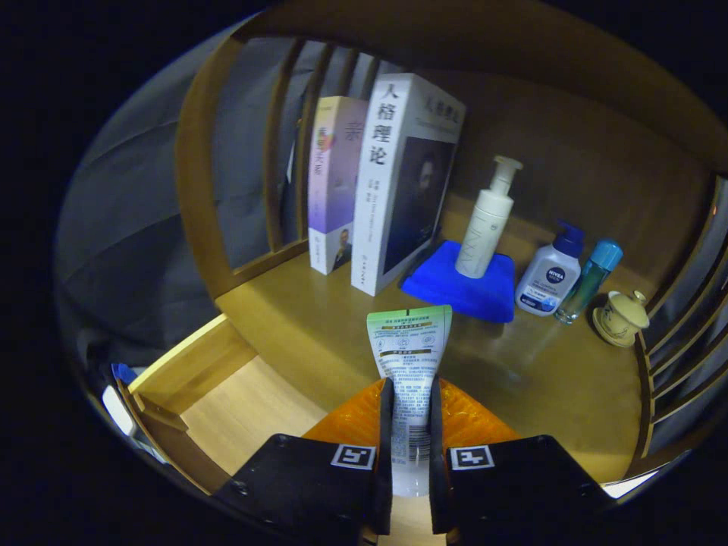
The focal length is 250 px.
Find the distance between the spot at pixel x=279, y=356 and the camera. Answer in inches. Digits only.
8.4
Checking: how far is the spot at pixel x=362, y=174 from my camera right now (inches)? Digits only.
8.4
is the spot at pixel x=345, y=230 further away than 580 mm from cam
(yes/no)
No.
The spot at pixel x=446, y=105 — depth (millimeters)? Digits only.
194
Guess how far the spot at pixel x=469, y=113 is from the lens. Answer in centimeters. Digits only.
27.1
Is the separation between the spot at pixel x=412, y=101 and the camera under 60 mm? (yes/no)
No.
